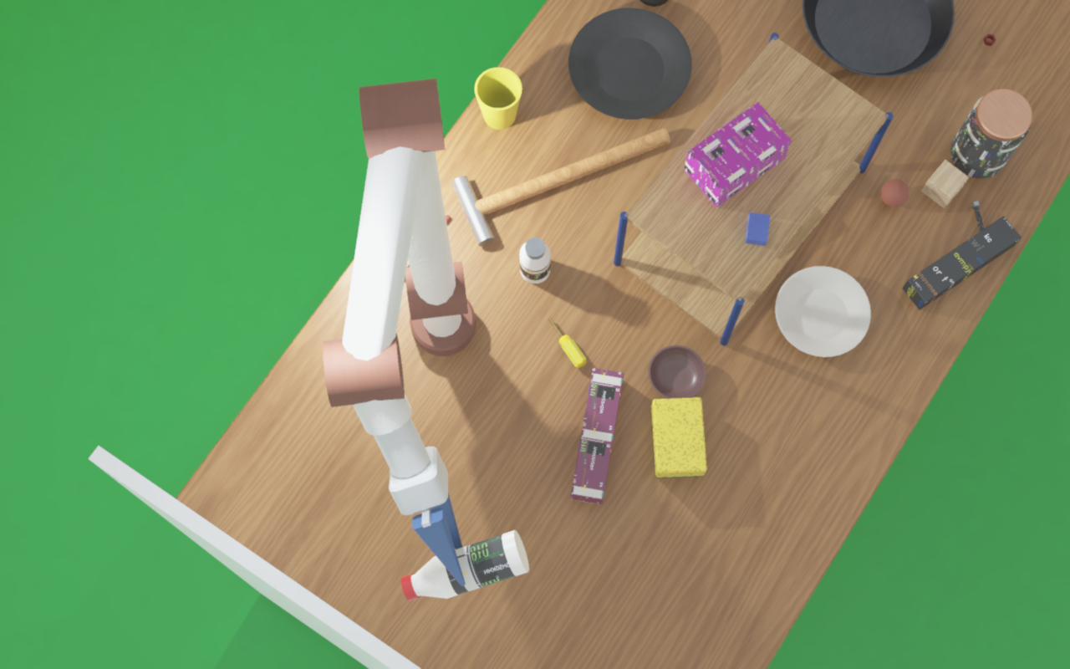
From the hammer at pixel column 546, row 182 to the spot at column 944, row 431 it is 1.24 m.
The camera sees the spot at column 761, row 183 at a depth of 2.17 m.
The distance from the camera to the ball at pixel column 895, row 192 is 2.34 m.
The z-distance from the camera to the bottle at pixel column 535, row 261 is 2.26 m.
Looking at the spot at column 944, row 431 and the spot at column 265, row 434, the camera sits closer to the spot at column 265, row 434.
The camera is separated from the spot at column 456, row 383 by 2.29 m.
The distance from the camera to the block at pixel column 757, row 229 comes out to 2.14 m.
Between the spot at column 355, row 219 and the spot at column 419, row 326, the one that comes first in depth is the spot at column 419, row 326.
